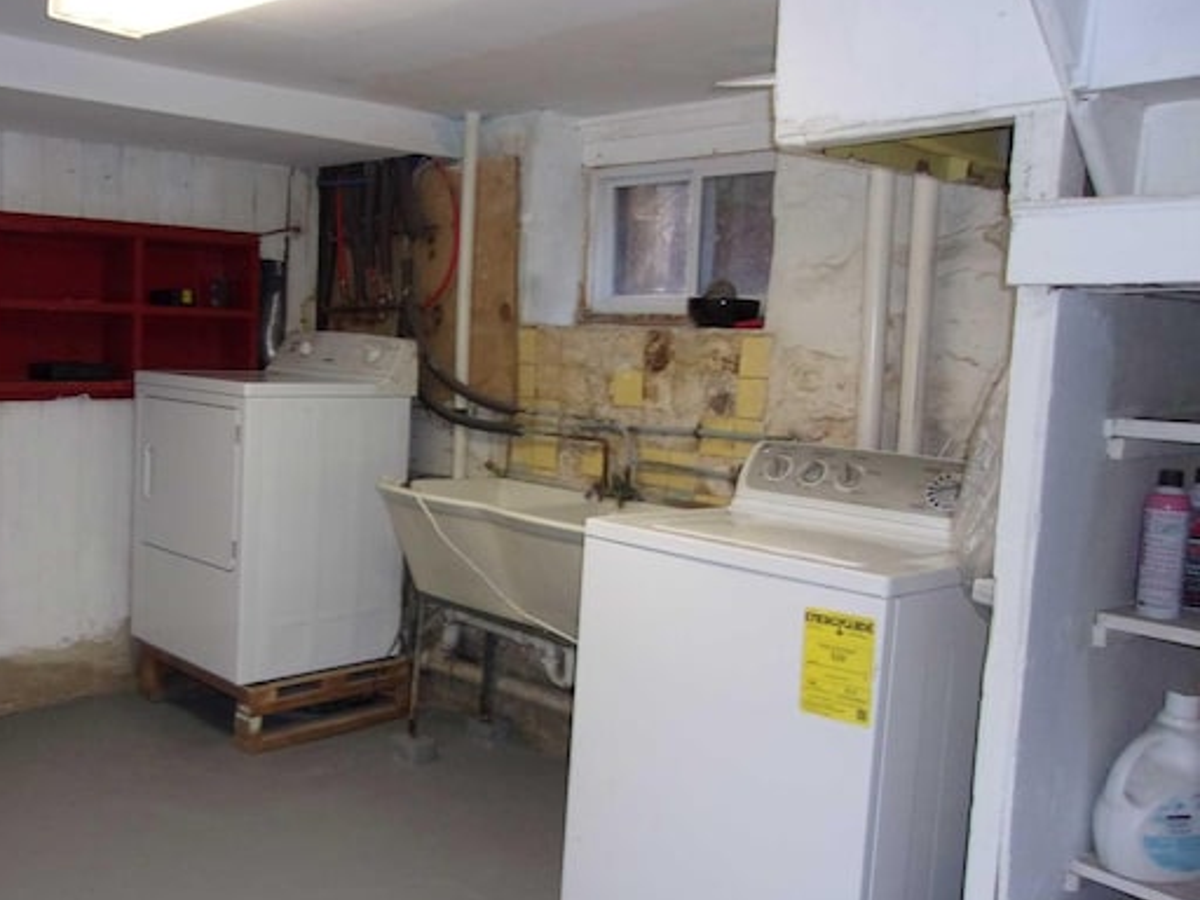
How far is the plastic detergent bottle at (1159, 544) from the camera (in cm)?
209.8
